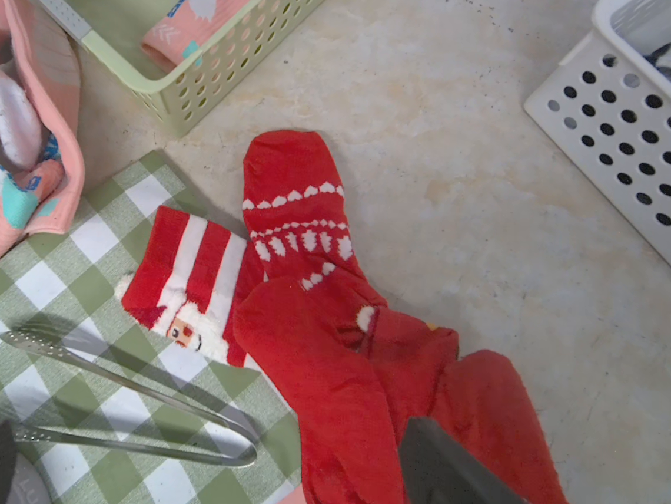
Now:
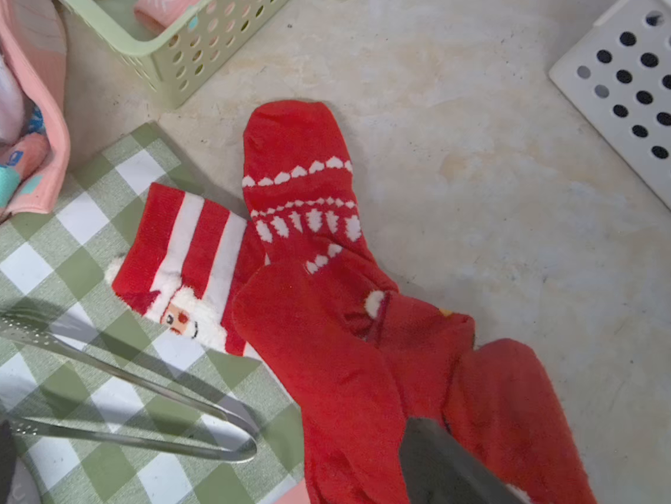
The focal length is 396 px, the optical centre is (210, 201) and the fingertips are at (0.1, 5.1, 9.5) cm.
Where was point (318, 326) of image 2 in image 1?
[313, 339]
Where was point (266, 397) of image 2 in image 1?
[266, 406]
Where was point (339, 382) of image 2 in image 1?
[332, 391]
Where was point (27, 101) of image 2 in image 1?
[45, 130]
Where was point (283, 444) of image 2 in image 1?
[282, 451]
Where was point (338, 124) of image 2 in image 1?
[330, 151]
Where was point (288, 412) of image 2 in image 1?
[286, 420]
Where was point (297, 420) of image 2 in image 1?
[294, 428]
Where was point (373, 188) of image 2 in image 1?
[363, 211]
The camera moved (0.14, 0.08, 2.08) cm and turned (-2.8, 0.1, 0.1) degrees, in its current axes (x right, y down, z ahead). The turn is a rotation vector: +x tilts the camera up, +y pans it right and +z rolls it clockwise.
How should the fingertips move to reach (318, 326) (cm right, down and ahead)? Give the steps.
In image 1: (313, 339)
Lens distortion: small
With the camera's turn undone = (313, 339) rotated by (2.8, -0.1, -0.1) degrees = (311, 317)
Parallax in y = 317 - 326 = -9 px, too small to triangulate
Estimated depth ~ 20.0 cm
Right of the camera ~ 5.4 cm
Down from the camera ~ 5.9 cm
From the fingertips = (right, down, depth) - fingertips = (5.4, 5.9, 20.0) - (0.1, 5.1, 9.5) = (5.3, 0.8, 10.5) cm
Between the fingers? no
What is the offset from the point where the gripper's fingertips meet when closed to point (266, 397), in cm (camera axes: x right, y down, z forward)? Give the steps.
In image 1: (266, 406)
Lens distortion: small, but non-square pixels can throw off triangulation
Estimated depth ~ 22.5 cm
Right of the camera ~ 3.2 cm
Down from the camera ~ 10.3 cm
From the fingertips = (right, down, depth) - fingertips = (3.2, 10.3, 22.5) - (0.1, 5.1, 9.5) = (3.1, 5.2, 13.0) cm
Between the fingers? no
